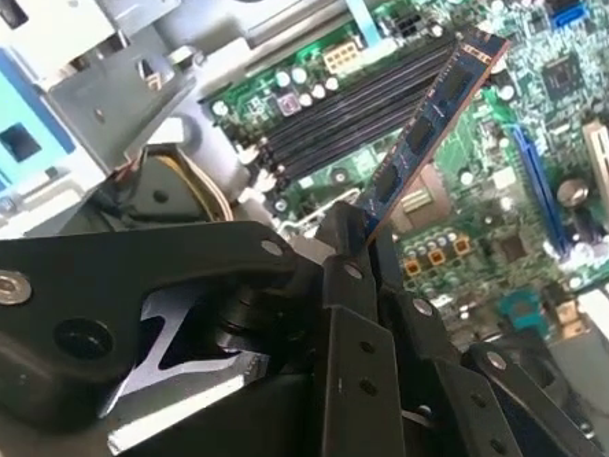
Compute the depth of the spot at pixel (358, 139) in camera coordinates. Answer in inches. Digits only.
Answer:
13.2
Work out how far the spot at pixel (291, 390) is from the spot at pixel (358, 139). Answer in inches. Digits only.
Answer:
10.5
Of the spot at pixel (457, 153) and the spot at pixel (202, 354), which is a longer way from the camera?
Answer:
spot at pixel (457, 153)
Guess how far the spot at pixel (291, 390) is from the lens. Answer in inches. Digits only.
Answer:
3.2
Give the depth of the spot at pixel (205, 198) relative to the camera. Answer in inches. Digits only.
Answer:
14.2
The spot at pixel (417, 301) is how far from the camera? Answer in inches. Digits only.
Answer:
4.8
